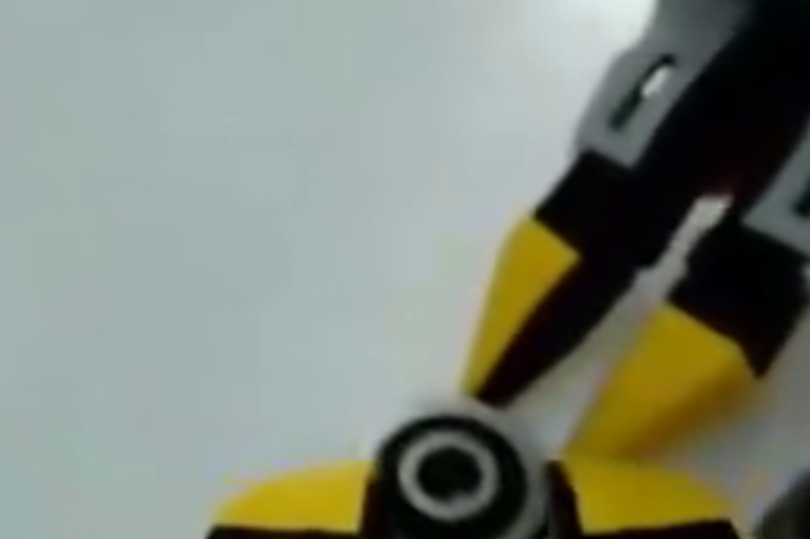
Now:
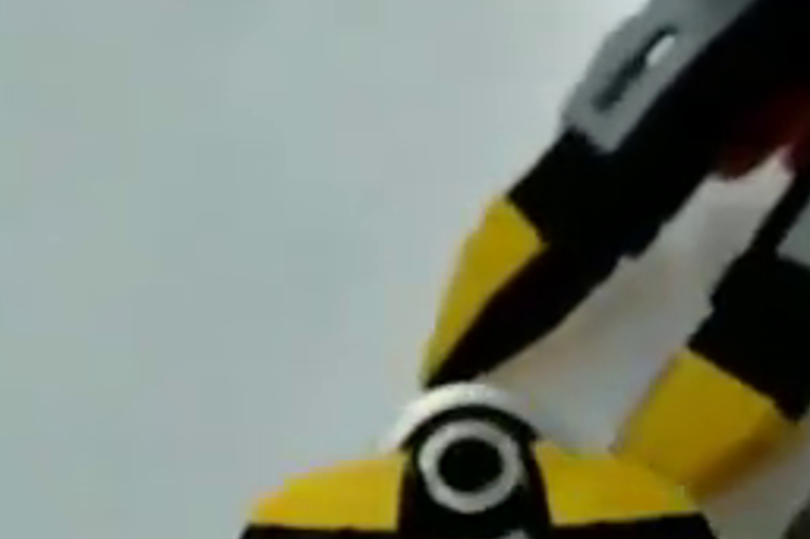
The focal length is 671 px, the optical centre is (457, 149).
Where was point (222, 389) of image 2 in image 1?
[195, 373]
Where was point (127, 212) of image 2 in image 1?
[95, 191]
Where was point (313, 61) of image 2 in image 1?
[286, 57]
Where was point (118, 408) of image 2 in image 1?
[85, 388]
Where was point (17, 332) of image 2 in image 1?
out of view
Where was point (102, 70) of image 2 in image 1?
[69, 49]
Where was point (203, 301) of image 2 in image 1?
[175, 284]
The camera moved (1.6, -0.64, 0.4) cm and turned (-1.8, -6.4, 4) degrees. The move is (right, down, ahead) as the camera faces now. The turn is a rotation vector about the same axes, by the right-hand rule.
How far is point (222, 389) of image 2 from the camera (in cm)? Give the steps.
Match in image 1: (195, 373)
Lens distortion: too large to triangulate
Estimated depth ≈ 15.8 cm
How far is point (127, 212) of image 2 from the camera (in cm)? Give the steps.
Match in image 1: (95, 191)
Lens distortion: too large to triangulate
Estimated depth ≈ 21.0 cm
